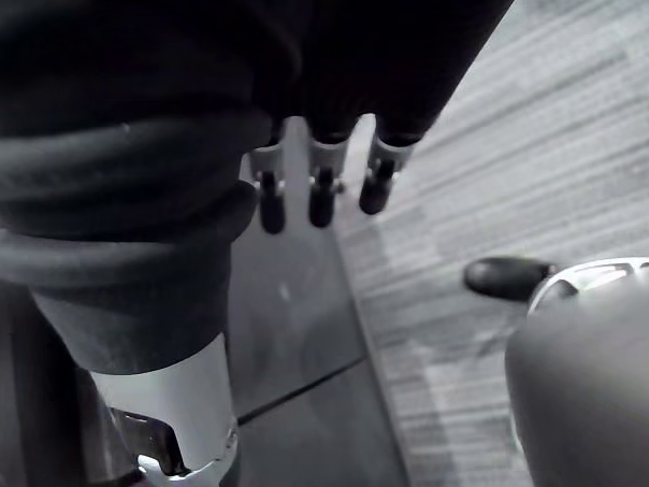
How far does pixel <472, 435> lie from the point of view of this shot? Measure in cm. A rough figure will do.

56 cm.

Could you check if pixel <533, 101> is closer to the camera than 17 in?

Nope.

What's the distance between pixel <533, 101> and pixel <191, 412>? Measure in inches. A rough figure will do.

28 in.

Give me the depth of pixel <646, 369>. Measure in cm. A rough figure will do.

8 cm.

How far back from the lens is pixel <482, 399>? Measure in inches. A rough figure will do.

22 in.

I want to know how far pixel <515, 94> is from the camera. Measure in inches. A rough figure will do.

24 in.

